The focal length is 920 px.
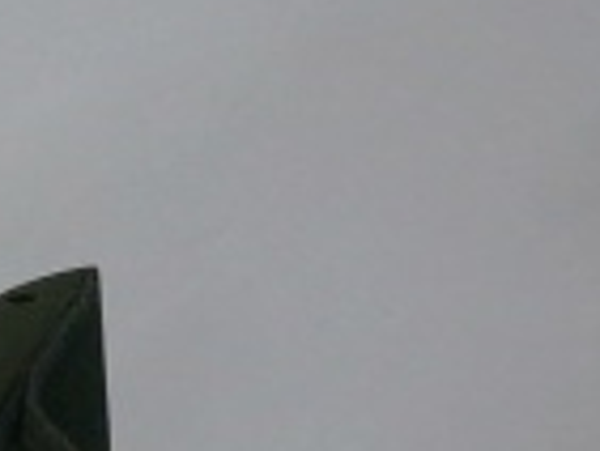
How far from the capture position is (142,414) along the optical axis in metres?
0.267

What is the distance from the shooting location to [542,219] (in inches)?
14.40

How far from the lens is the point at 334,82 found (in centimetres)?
39.6

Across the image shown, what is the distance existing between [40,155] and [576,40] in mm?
267

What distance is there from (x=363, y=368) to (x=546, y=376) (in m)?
0.065

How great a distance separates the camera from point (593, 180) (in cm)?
38.9

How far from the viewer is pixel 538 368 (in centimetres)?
31.2

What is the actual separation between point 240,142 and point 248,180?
0.066ft

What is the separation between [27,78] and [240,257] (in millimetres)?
113

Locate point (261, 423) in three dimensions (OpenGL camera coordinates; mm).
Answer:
(-11, -60, -273)

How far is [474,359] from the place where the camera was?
1.014ft

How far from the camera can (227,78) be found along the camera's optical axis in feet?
1.253

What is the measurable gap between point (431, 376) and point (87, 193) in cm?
13.4

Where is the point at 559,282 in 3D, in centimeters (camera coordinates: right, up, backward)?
(9.6, -2.2, -34.3)

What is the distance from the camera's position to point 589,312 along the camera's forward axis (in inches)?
13.21

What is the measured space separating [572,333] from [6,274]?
19.5 cm

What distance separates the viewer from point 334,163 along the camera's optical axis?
361 mm

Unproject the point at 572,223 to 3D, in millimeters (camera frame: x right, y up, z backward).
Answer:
(108, 0, -368)
